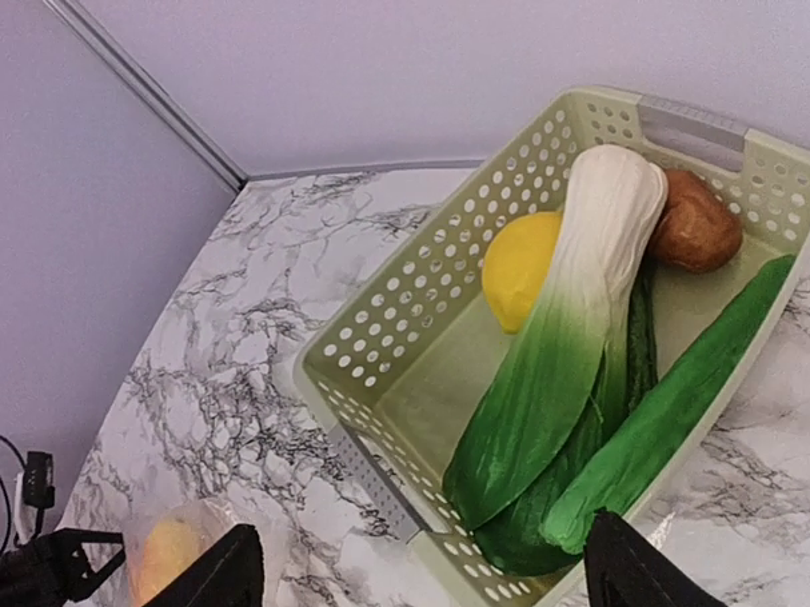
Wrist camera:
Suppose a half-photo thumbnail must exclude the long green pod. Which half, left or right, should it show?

Left

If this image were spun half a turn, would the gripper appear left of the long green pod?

No

